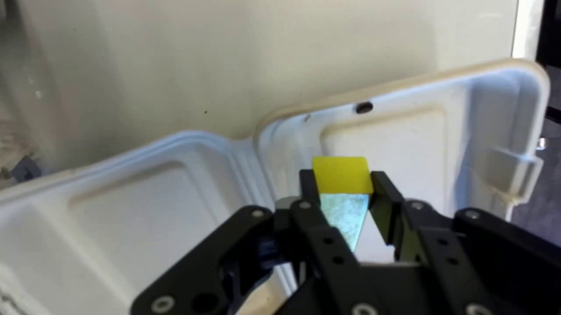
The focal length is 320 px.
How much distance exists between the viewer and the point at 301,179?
0.503ft

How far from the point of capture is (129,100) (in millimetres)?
237

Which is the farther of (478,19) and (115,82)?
(115,82)

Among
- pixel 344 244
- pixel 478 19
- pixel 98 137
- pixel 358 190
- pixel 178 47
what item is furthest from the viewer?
pixel 98 137

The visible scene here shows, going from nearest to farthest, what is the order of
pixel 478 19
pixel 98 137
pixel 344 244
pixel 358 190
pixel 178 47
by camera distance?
pixel 344 244, pixel 358 190, pixel 478 19, pixel 178 47, pixel 98 137

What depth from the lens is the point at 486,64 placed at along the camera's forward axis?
17.8 centimetres

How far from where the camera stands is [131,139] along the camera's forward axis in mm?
250

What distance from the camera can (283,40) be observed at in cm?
20.8

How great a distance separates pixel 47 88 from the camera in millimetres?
241

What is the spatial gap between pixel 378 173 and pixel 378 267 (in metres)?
0.073

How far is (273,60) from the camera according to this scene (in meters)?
0.215

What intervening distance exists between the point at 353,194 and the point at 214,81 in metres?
0.129

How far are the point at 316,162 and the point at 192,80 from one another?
0.113m

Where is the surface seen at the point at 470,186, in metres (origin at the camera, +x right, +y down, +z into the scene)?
(0.129, 0.019, 0.221)

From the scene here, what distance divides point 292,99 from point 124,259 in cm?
17.6

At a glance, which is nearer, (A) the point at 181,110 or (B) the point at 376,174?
(B) the point at 376,174

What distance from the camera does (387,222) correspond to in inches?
5.42

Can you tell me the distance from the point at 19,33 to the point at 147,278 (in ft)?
0.659

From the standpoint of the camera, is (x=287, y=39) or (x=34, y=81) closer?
(x=287, y=39)

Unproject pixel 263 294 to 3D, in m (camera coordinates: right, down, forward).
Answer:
(-0.016, 0.111, 0.263)

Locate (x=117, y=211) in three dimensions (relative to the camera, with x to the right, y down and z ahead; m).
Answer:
(-0.118, 0.037, 0.230)

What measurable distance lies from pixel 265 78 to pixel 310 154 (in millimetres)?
61

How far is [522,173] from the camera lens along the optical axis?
0.194 metres
